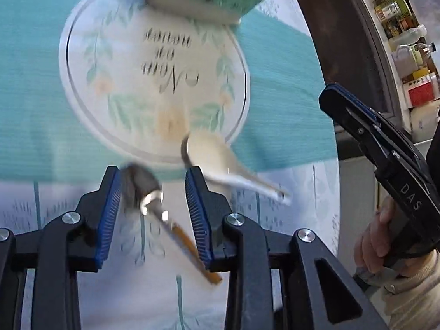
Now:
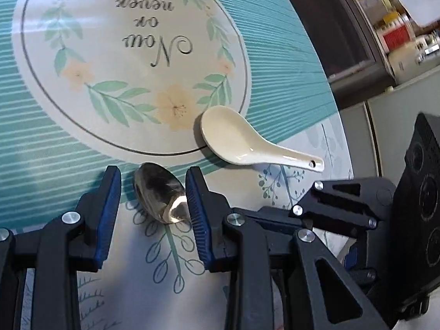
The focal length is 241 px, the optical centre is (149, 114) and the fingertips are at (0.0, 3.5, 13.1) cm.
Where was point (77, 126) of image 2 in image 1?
[93, 125]
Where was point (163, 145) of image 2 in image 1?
[154, 151]
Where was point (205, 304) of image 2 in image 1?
[158, 285]
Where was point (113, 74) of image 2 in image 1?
[129, 90]
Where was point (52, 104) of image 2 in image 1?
[79, 106]
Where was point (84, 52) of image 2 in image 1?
[110, 70]
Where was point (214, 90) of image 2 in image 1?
[208, 117]
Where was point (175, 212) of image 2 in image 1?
[150, 204]
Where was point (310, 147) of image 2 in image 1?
[293, 183]
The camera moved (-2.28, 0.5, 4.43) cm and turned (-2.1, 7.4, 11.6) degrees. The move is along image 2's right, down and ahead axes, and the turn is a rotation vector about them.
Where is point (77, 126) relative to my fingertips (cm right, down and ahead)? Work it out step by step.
Match in image 1: (93, 125)
Lens distortion: too large to triangulate
Depth ≈ 12.0 cm
Right of the camera = (x - centre x) · depth / focal length = (77 - 149) · 12.0 / 241 = -3.6 cm
Down from the camera = (y - centre y) · depth / focal length = (126 - 114) · 12.0 / 241 = 0.6 cm
Offset = (right, down, depth) - fingertips = (-3.6, 0.6, 12.0) - (0.0, 3.5, 13.1) = (-3.6, -2.9, -1.1) cm
Would the fingertips close on that exact spot? no
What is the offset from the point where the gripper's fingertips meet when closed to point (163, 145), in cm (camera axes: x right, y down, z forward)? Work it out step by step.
Match in image 1: (154, 151)
Lens distortion: small
Corrected for the turn = (154, 151) rotated by (2.1, -7.4, -11.6) degrees = (129, 144)
Disparity in x = 129 - 163 = -34 px
Pixels from centre = 129 - 149 = -20 px
Depth = (focal length · move right - pixels from centre · move ahead) / disparity = (241 · (-2.28) - (-20) · 4.43) / (-34) = (-549.48 - (-88.6)) / (-34) = -460.88 / (-34) = 13.6 cm
Right of the camera = (x - centre x) · depth / focal length = (163 - 149) · 13.6 / 241 = 0.8 cm
Down from the camera = (y - centre y) · depth / focal length = (145 - 114) · 13.6 / 241 = 1.7 cm
Offset = (right, down, depth) - fingertips = (0.8, 1.7, 13.6) - (0.0, 3.5, 13.1) = (0.8, -1.8, 0.5) cm
Would the fingertips close on that exact spot? maybe
